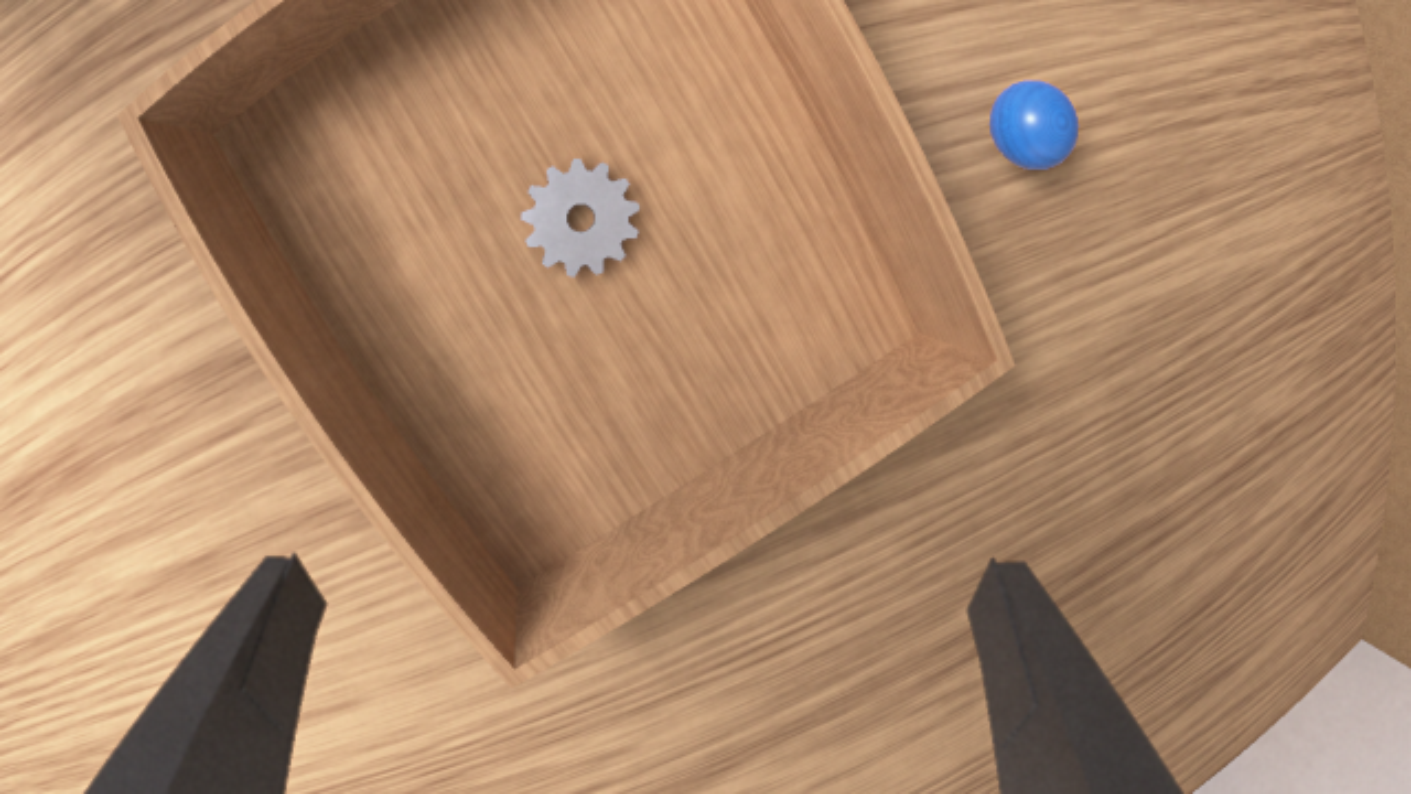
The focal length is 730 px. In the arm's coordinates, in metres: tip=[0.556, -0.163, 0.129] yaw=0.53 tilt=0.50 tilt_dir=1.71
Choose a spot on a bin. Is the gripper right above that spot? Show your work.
Bin: at (532, 371)
Spot straight below the gripper: (577, 365)
Error right in the picture ≈ -0.018 m
Error up in the picture ≈ -0.001 m
Picture right, in the arm's axes = (cos(yaw), sin(yaw)) = (cos(0.53), sin(0.53)) = (0.863, 0.506)
Picture up, in the arm's axes = (-sin(yaw), cos(yaw)) = (-0.506, 0.863)
Move = error right × picture right + error up × picture up = -0.018 × (0.863, 0.506) + (-0.001) × (-0.506, 0.863) = (-0.015, -0.010) m
Target = tip + move = (0.556, -0.163) + (-0.015, -0.010) = (0.541, -0.173) m
Distance to move = √((-0.015)² + (-0.010)²) = 0.018 m
Lined up (within 0.02 m)? 0.018 < 0.02, so yes
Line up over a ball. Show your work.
Ball: at (1035, 124)
Spot straight below the gripper: (577, 365)
Error right in the picture ≈ 0.180 m
Error up in the picture ≈ 0.100 m
Picture right, in the arm's axes = (cos(yaw), sin(yaw)) = (cos(0.53), sin(0.53)) = (0.863, 0.506)
Picture up, in the arm's axes = (-sin(yaw), cos(yaw)) = (-0.506, 0.863)
Move = error right × picture right + error up × picture up = 0.180 × (0.863, 0.506) + 0.100 × (-0.506, 0.863) = (0.105, 0.177) m
Target = tip + move = (0.556, -0.163) + (0.105, 0.177) = (0.661, 0.014) m
Distance to move = √(0.105² + 0.177²) = 0.206 m
Already lined up (within 0.02 m)? 0.206 ≥ 0.02, so no
